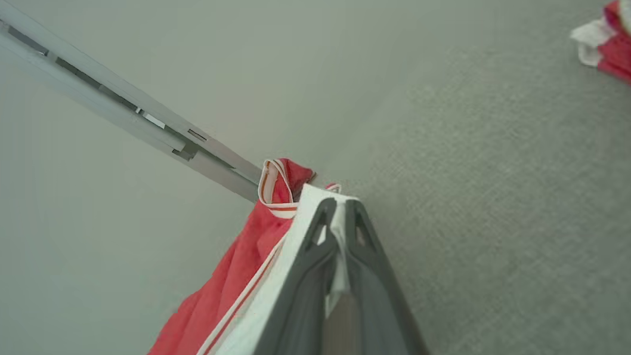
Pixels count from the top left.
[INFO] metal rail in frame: Yep
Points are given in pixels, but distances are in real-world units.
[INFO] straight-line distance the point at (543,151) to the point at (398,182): 89 mm
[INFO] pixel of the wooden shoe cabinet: No wooden shoe cabinet in this image
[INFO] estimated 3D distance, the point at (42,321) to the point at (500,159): 1018 mm
